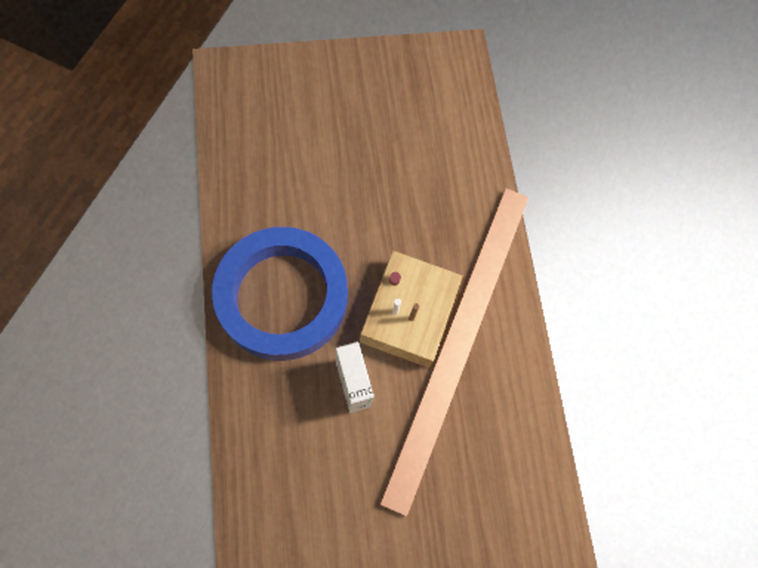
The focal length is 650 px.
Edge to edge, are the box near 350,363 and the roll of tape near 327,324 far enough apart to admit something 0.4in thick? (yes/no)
yes
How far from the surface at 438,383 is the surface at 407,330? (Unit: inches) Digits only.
2.0
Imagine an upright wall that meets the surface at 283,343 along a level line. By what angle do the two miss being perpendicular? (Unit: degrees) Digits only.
0
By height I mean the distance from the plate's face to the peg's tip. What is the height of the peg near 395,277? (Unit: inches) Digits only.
0.4
